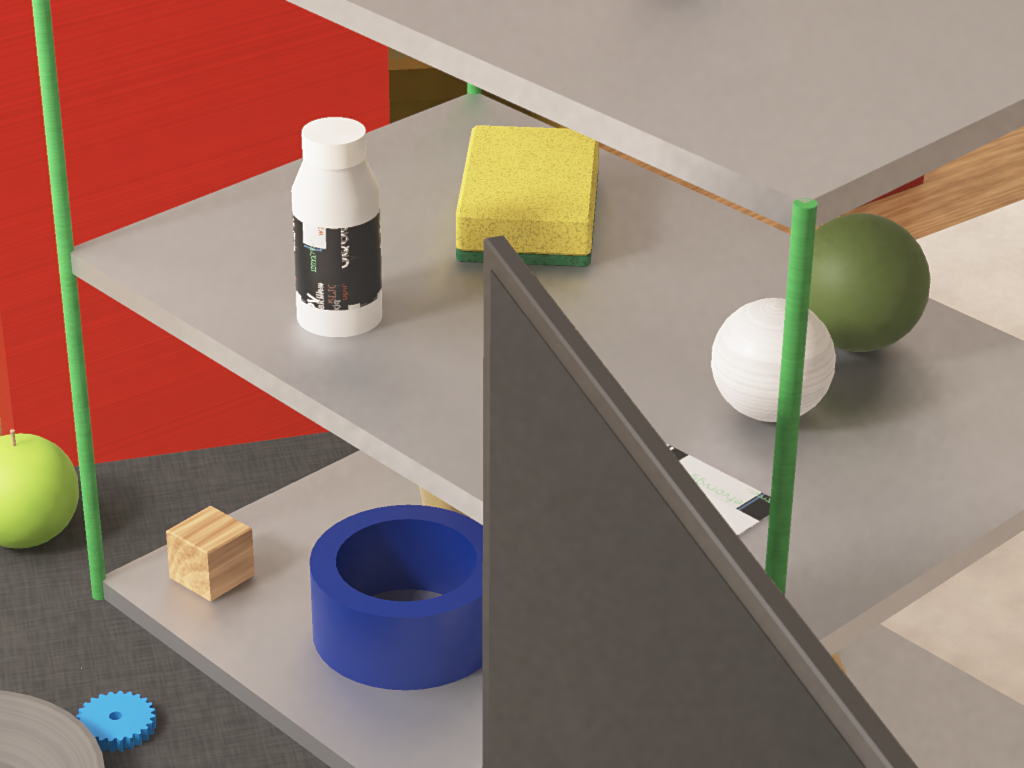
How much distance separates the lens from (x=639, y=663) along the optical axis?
814 millimetres

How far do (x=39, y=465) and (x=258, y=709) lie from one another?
8.26 inches

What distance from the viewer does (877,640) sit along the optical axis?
4.372 feet

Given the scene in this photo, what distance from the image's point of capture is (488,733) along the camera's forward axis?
100.8cm

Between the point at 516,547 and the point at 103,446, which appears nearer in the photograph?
the point at 516,547

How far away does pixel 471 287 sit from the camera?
4.053 feet

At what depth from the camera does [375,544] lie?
1347mm

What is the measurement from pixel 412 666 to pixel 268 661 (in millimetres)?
84

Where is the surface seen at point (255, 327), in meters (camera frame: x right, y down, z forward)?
(-0.126, -0.028, 1.199)

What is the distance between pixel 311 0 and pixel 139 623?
458mm

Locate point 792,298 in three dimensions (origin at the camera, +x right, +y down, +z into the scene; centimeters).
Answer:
(10.1, -3.1, 87.6)

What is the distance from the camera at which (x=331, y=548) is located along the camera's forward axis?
51.94 inches

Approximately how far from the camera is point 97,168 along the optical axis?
2.579 m

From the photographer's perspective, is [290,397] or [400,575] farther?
[400,575]

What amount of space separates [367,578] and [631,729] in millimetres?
535

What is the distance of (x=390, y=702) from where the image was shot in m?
1.283
